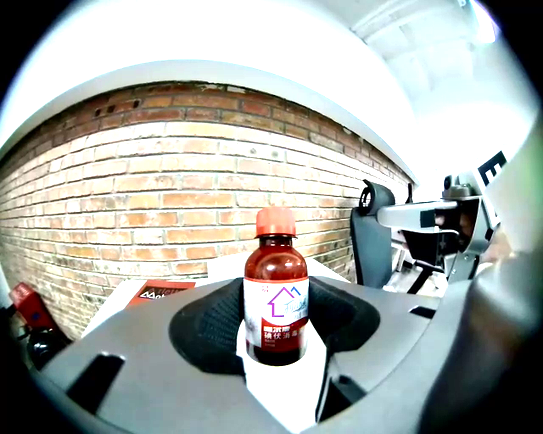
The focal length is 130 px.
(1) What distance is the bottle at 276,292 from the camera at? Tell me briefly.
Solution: About 6.8cm from the camera.
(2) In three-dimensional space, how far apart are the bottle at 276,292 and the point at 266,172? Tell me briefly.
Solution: Somewhere around 42.1cm.
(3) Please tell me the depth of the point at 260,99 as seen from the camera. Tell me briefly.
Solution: It's roughly 38.1cm from the lens.
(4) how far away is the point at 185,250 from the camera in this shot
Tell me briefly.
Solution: About 35.9cm.
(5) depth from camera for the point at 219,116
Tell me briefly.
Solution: 34.1cm from the camera.
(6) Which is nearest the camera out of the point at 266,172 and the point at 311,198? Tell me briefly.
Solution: That's the point at 266,172.
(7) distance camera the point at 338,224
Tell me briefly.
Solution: Looks like 62.8cm.
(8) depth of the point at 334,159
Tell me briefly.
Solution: Its depth is about 56.2cm.
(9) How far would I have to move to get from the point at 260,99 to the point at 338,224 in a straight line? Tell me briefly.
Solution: Best guess: 66.8cm.
